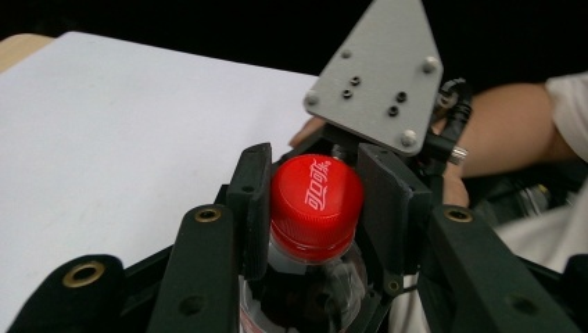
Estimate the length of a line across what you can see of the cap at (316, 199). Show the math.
Actual size ≈ 3.7 cm
Opposite edges: (316, 154), (316, 262)
Apparent size = 262 - 154 = 108 px
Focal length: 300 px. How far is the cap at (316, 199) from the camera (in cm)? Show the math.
Distance = focal length · actual size / apparent size = 300 · 3.7 / 108 = 10.3 cm
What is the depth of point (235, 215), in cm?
8.0
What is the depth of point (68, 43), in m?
0.482
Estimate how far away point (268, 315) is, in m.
0.126
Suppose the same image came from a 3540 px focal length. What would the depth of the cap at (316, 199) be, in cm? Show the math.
Distance = focal length · actual size / apparent size = 3540 · 3.7 / 108 = 121.3 cm
